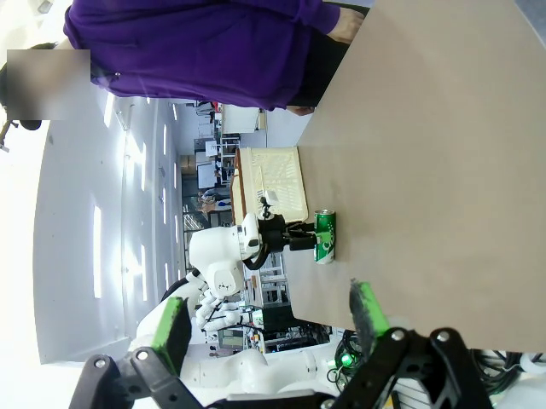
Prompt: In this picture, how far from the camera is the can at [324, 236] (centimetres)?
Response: roughly 75.4 cm

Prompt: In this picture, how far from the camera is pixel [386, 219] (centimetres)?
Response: roughly 53.4 cm

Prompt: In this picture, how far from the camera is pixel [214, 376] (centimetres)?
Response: roughly 93.1 cm

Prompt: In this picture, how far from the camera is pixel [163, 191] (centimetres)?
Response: roughly 510.8 cm

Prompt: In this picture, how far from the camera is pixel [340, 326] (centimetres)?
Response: roughly 76.0 cm

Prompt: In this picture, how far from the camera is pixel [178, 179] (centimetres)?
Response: roughly 518.1 cm

